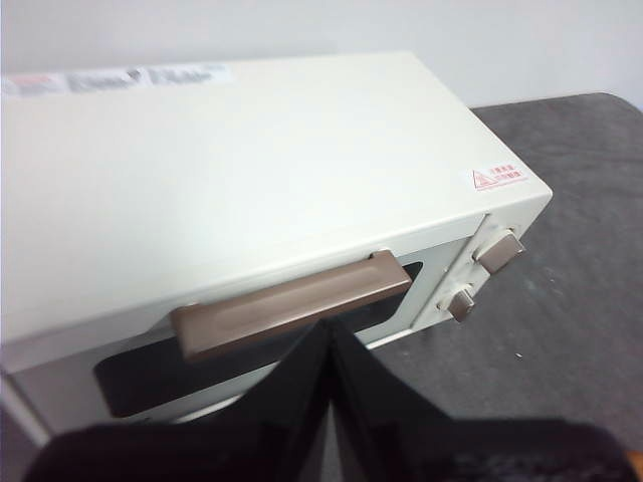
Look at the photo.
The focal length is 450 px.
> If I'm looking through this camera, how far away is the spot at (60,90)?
31.9 cm
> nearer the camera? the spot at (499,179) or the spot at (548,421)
the spot at (548,421)
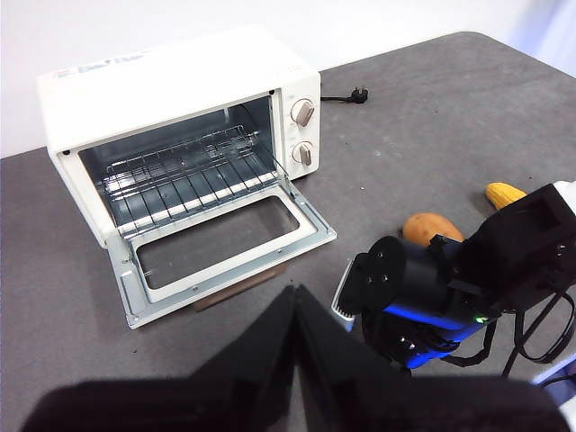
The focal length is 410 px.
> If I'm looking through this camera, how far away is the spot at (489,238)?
31.4 cm
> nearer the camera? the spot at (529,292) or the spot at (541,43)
the spot at (529,292)
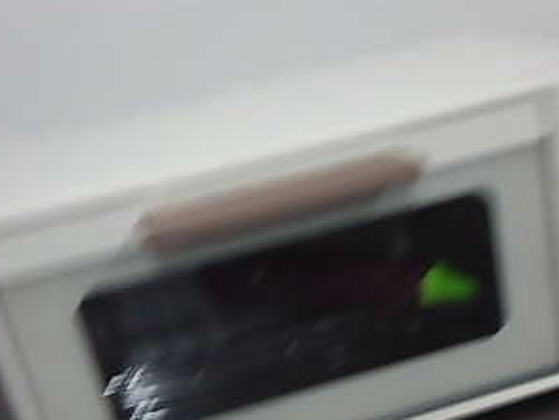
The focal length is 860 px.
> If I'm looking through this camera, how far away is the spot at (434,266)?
46.3 cm
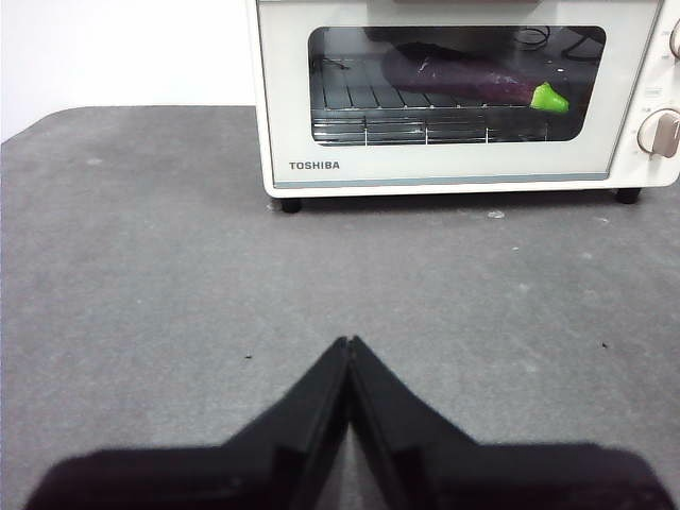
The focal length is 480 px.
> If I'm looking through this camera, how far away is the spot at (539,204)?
45.4 cm
